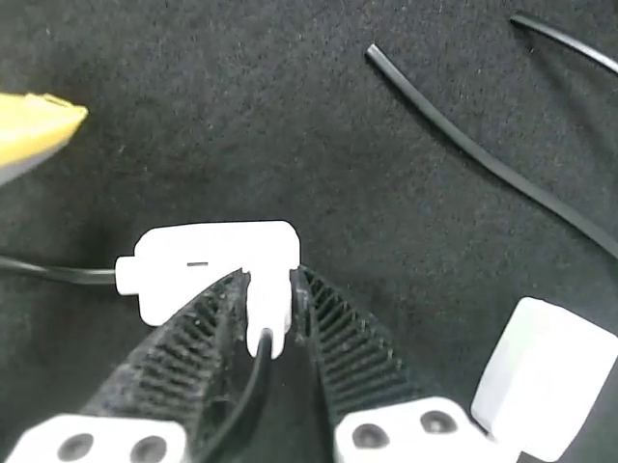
depth to the surface at (287, 163): 15 cm
depth reading for the surface at (237, 236): 13 cm
the surface at (575, 340) camera depth: 14 cm
range to the surface at (433, 146): 16 cm
farther one between the surface at (568, 141) and the surface at (381, 361): the surface at (568, 141)
the surface at (511, 113) distance to camera: 16 cm
real distance the surface at (237, 236) to the surface at (381, 361): 6 cm
